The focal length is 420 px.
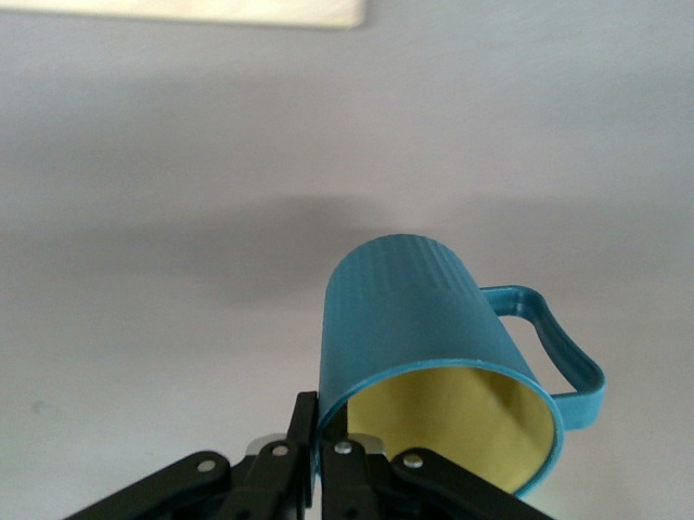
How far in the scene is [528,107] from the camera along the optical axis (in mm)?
286

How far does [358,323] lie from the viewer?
15.1 cm

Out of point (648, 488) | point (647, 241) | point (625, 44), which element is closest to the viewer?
point (625, 44)

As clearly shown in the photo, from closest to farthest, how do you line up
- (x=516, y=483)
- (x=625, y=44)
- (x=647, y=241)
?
(x=516, y=483) < (x=625, y=44) < (x=647, y=241)

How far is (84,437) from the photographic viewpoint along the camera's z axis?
1.412 feet

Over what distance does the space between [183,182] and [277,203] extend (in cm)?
7.0

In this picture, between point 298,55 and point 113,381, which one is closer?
point 298,55

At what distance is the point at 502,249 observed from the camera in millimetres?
334

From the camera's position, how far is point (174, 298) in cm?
35.7

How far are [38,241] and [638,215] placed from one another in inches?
18.62

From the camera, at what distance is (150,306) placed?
36.1 cm

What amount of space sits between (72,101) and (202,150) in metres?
0.09

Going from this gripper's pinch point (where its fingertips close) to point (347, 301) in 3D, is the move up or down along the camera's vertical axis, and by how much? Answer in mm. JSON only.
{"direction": "up", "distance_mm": 44}

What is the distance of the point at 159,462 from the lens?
1.453 ft

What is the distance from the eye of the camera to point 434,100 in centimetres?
28.5

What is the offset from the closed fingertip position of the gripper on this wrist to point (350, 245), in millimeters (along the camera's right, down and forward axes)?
(12, -73, 171)

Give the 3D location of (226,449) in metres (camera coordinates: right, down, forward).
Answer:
(-0.129, 0.195, 0.434)

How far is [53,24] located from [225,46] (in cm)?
10.8

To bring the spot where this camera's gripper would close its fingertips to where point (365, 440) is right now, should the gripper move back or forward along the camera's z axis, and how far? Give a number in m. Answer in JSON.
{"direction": "back", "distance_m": 0.032}

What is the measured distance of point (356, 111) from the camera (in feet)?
0.95

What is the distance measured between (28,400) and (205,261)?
252 millimetres

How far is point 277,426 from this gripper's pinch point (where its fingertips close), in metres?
0.29

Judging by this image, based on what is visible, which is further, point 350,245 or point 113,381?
point 113,381

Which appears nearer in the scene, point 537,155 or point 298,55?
point 298,55

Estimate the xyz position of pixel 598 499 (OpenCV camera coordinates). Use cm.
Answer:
(27.8, 26.7, 46.6)

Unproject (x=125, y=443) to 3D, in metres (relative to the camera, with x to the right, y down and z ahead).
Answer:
(-0.234, 0.190, 0.434)

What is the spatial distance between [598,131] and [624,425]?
0.990ft
